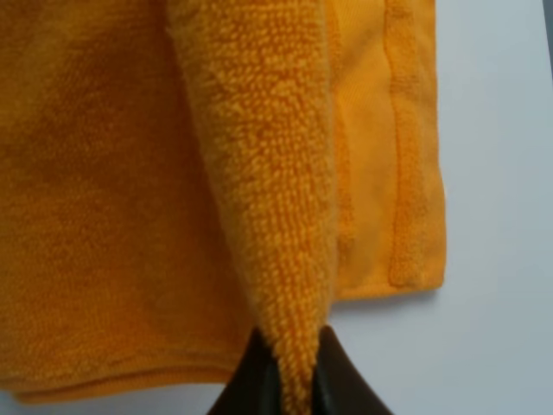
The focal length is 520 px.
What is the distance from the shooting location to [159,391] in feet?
0.660

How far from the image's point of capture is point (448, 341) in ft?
0.887

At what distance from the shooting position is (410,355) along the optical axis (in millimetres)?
259

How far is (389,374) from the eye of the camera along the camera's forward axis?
25.1cm

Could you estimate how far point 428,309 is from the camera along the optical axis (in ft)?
0.864

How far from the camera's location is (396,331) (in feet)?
0.835

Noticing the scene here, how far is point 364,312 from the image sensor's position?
0.245m

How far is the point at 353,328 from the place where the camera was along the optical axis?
24.4 centimetres
